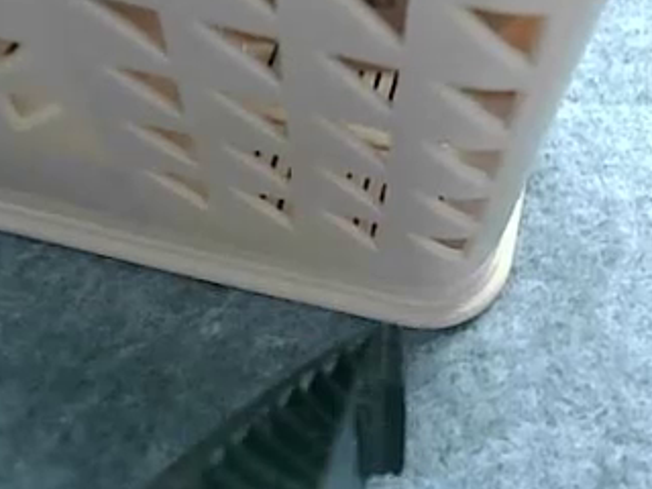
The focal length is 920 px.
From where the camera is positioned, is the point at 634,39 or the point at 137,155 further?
the point at 634,39

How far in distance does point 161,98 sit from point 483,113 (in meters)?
0.049

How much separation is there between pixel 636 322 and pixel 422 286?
0.047 m

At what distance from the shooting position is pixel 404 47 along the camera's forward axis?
0.113 metres

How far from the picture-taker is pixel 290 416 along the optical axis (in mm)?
111

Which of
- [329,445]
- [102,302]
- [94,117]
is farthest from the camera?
[102,302]

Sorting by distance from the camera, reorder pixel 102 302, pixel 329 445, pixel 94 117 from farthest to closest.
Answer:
pixel 102 302
pixel 94 117
pixel 329 445

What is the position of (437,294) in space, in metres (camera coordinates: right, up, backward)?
(0.022, -0.010, -0.182)

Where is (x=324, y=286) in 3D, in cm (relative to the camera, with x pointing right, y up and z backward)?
(0.0, -0.8, -18.7)

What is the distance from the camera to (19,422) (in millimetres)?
179

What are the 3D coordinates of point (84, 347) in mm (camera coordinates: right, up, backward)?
(-44, -19, -184)

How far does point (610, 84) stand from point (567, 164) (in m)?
0.025

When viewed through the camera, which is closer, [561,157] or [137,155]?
[137,155]

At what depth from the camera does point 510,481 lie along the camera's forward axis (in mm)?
176

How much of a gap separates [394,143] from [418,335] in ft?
0.202

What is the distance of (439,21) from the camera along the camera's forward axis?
107mm

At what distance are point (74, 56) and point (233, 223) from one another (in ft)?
0.160

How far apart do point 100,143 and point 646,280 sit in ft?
0.368

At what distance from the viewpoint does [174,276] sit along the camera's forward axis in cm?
19.0

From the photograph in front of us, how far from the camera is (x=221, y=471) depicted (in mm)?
101

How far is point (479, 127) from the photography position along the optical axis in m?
0.125

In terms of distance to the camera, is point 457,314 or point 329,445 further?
point 457,314

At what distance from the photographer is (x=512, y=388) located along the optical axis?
18.2 cm
